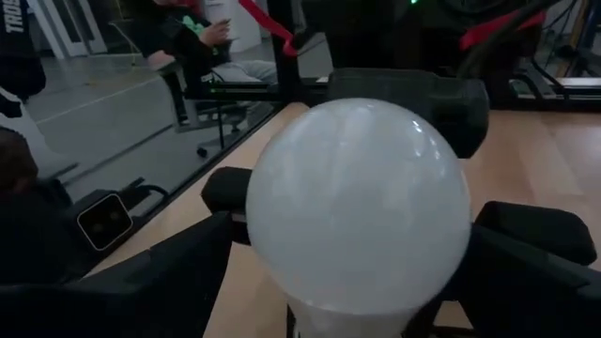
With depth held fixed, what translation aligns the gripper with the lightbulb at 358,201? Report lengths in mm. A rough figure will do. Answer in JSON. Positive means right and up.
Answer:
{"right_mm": 1, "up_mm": 26}
